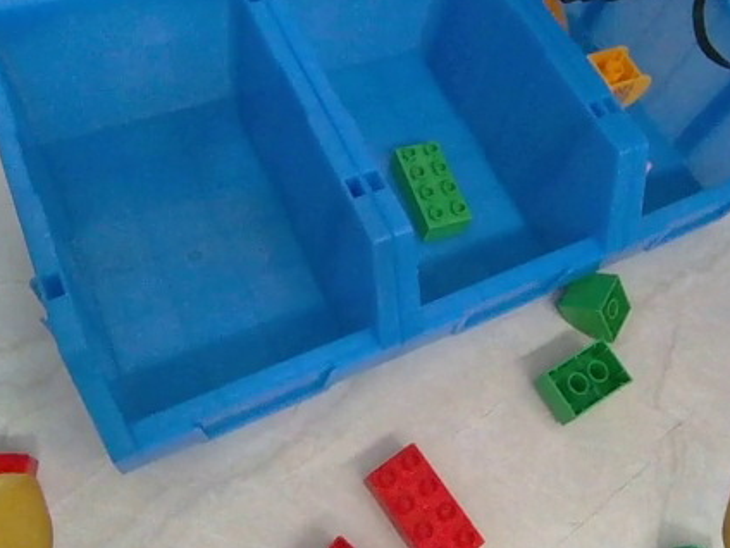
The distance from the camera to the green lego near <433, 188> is 44.2 cm.
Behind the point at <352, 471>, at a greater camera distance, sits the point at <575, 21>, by 18.5 cm.
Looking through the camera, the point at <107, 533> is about 34.9 cm away.
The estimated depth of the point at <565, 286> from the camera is 44.7 cm.
